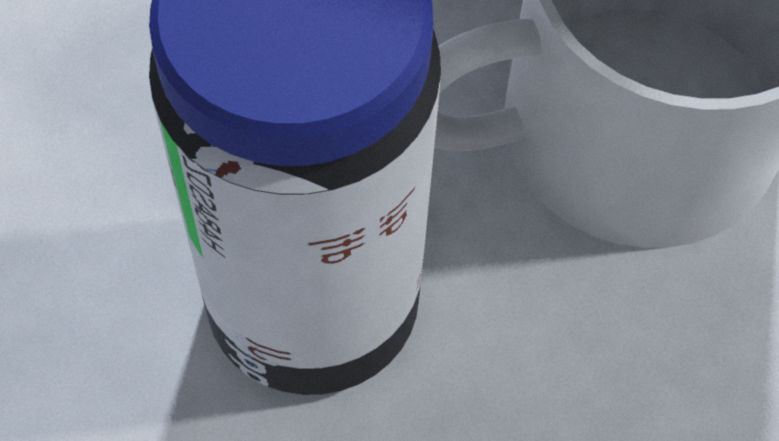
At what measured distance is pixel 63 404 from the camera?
39.0 centimetres

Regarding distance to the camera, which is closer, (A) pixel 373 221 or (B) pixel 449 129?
(A) pixel 373 221

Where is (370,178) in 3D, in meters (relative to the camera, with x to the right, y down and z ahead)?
(-0.004, -0.008, 0.283)

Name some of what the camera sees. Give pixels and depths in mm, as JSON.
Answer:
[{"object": "jar", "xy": [301, 175], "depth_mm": 278}]

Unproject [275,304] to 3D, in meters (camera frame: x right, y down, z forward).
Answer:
(-0.027, 0.020, 0.331)

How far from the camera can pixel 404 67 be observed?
269 millimetres

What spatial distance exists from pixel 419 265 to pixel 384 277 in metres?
0.029

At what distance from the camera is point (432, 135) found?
30.1 cm

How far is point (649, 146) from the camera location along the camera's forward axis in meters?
0.363

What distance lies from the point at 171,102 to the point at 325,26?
34 mm

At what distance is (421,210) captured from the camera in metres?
0.325

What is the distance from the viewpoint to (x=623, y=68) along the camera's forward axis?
17.24 inches

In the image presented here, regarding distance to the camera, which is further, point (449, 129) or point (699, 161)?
point (449, 129)

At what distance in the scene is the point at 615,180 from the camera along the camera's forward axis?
38.4 centimetres

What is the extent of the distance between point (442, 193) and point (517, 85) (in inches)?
1.67

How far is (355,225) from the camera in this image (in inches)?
11.73
